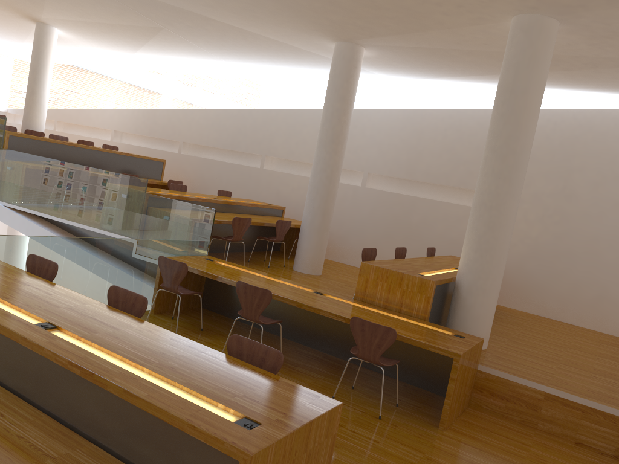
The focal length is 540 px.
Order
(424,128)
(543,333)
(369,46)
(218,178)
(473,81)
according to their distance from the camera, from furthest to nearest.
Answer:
(218,178), (424,128), (473,81), (369,46), (543,333)

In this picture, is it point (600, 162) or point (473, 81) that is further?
point (473, 81)

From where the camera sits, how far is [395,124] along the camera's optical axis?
8.98 meters

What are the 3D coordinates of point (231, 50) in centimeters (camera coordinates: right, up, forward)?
(-138, 321, 947)

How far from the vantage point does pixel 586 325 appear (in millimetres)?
7496

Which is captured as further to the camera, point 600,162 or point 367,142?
point 367,142

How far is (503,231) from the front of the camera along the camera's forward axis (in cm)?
506

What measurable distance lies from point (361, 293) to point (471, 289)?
1.05 m

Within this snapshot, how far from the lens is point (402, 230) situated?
350 inches

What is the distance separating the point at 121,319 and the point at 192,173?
8249 millimetres

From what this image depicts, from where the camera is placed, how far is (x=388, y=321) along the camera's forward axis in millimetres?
4586

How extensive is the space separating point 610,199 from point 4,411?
24.6 ft

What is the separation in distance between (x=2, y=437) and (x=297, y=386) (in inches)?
53.1

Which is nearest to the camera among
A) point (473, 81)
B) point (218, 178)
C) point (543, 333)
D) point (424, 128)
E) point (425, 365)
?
point (425, 365)

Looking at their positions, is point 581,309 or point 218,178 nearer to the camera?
point 581,309

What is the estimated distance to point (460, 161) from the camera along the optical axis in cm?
843

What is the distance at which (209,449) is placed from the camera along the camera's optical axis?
2117 millimetres

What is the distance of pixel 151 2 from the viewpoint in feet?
25.9

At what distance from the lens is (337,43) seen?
24.5ft

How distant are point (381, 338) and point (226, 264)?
239 centimetres

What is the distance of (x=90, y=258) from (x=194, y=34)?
5358 mm

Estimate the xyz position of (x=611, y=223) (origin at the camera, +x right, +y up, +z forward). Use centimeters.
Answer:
(415, 12, 736)

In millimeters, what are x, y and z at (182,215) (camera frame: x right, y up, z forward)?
(-1508, 198, 6383)
